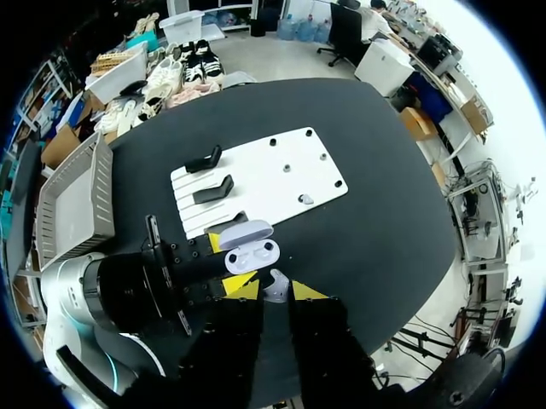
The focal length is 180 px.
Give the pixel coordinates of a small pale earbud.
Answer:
(275, 286)

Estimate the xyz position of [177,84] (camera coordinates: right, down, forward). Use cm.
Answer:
(-48.0, -62.4, 60.0)

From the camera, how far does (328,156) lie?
336 mm

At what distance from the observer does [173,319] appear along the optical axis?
141mm

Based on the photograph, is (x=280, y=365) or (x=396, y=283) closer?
(x=280, y=365)

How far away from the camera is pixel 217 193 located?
10.55 inches

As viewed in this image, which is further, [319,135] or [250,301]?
[319,135]

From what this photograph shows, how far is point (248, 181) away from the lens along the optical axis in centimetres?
30.1

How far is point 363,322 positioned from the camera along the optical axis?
278 mm

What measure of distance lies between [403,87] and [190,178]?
262.2 cm

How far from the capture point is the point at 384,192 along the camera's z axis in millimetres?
348

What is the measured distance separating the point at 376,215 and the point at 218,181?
31.3 centimetres

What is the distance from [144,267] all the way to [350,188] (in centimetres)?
35.6

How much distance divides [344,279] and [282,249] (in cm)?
12.7

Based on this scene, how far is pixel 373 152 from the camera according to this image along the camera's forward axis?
0.370 meters

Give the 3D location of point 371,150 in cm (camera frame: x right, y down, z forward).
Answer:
(22.8, -15.4, 37.1)

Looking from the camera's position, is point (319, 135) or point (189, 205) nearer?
point (189, 205)

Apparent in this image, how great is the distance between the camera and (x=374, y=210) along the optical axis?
0.333 meters
